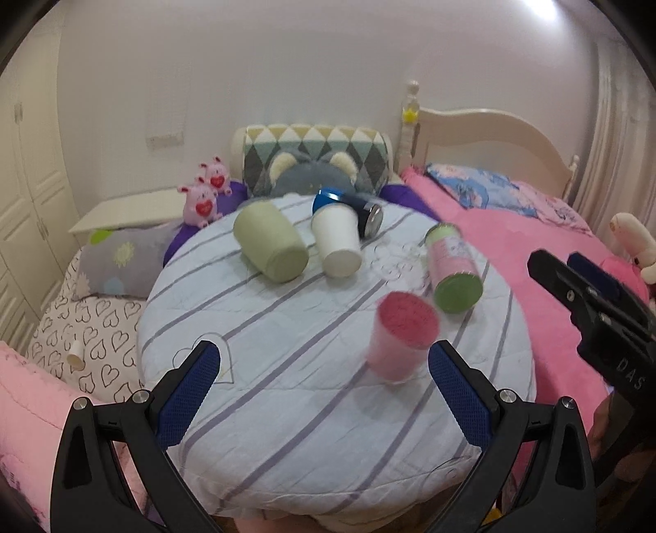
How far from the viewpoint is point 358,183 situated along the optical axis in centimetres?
103.1

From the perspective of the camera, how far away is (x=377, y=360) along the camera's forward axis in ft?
0.716

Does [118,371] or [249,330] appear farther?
[118,371]

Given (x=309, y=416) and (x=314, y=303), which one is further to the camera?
(x=314, y=303)

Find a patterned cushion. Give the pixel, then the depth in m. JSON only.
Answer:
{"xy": [315, 151], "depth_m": 1.014}

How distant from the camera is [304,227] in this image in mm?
438

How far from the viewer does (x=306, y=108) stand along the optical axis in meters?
1.050

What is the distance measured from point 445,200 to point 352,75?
29.38 inches

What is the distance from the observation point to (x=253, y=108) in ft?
3.357

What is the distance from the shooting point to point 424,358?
19.8 cm

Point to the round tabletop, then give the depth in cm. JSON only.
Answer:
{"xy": [286, 430], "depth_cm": 17.9}

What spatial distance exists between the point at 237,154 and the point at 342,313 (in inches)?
39.19

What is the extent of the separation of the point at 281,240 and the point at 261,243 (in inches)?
1.08

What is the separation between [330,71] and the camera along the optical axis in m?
0.934

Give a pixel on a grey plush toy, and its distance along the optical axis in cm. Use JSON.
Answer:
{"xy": [311, 176], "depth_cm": 93.6}

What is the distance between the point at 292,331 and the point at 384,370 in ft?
0.346

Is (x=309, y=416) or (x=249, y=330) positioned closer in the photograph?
(x=309, y=416)

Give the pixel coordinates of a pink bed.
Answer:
(533, 245)

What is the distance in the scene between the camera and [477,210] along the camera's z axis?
94.3cm

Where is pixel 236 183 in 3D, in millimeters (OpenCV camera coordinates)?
(-361, -362, 979)

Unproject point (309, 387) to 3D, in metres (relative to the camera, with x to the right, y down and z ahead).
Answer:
(-0.012, 0.107, 0.214)
